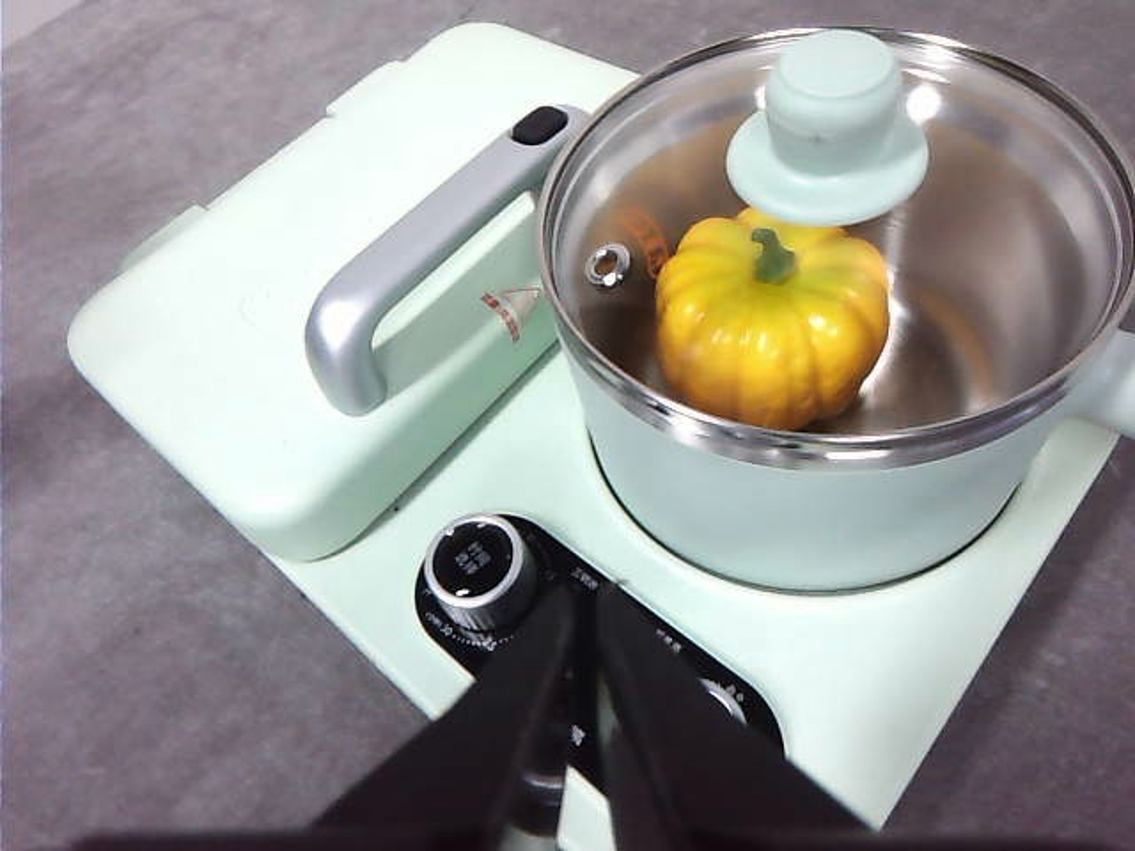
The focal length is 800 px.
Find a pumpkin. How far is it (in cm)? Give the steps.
Location: (772, 318)
Edge pixels: (657, 295), (882, 345)
Apparent size = √((882 − 657)² + (345 − 295)²) = 230 px
Real size ≈ 7.5 cm
Depth = focal length × real size / apparent size = 800 × 7.5 / 230 = 26.1 cm
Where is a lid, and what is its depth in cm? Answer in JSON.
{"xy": [834, 211], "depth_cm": 20.0}
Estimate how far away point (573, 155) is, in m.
0.24
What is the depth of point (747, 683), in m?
0.24
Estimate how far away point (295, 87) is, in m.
0.57
